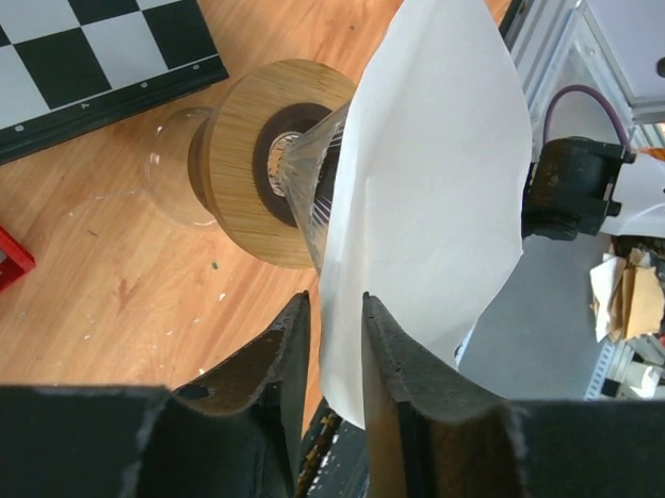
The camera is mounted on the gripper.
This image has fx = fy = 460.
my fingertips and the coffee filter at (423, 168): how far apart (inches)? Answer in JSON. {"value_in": 2.0}
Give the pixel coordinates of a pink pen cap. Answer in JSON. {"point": null}
